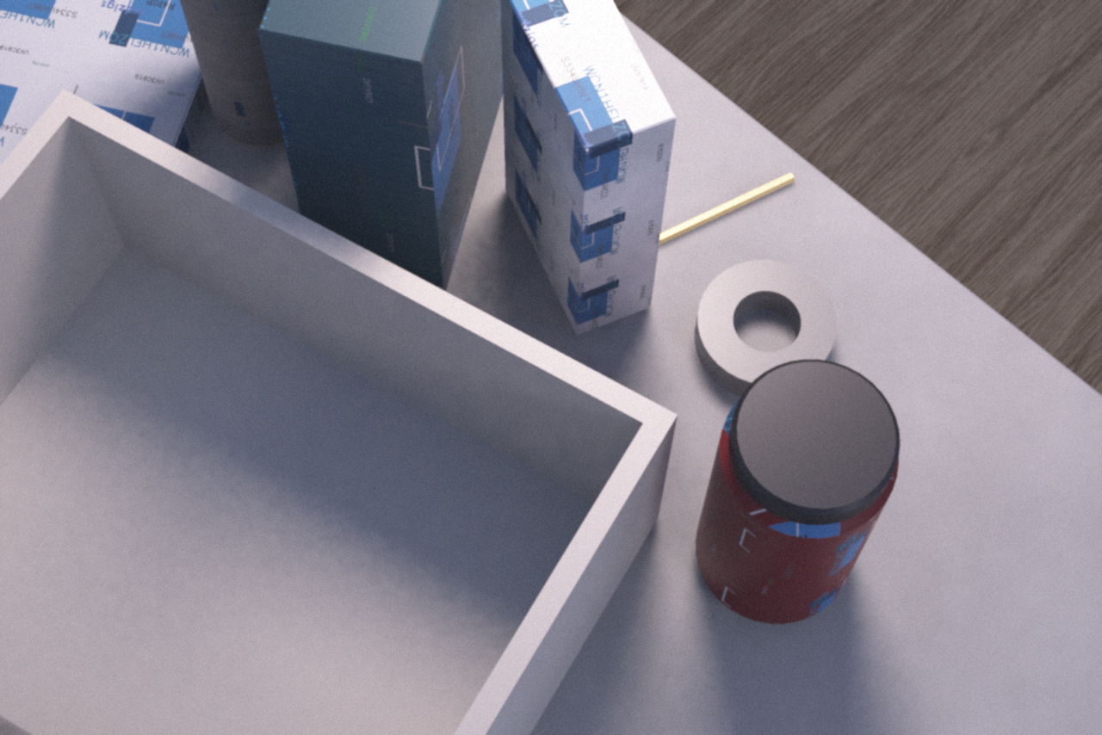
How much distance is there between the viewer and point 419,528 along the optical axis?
2.704 feet

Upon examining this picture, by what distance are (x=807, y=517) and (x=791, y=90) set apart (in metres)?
1.392

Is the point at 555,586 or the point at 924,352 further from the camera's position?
the point at 924,352

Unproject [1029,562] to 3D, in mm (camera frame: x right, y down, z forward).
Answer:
(216, 88, 823)

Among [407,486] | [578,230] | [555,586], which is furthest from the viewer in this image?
[407,486]

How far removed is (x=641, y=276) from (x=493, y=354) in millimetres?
121

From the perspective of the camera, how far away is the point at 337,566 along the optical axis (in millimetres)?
816

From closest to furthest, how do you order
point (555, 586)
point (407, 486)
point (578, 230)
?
point (555, 586) → point (578, 230) → point (407, 486)

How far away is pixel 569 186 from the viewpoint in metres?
0.765

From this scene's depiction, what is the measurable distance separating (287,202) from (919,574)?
0.352 metres

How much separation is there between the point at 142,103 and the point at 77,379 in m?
0.143

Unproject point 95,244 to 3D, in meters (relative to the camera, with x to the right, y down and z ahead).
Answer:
(-0.214, -0.058, 0.855)

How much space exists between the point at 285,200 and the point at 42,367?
14.2 cm

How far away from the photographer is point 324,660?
2.619 feet

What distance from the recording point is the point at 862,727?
79.1 cm

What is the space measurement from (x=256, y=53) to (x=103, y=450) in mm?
195

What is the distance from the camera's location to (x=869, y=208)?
6.425 ft

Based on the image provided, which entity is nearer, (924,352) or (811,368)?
(811,368)

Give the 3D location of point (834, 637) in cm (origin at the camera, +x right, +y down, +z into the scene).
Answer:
(12.6, 12.0, 80.8)

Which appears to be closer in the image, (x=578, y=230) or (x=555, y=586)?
(x=555, y=586)

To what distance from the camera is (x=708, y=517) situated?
2.500 feet

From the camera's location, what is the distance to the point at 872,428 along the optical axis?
696mm

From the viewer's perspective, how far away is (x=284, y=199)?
2.944 ft
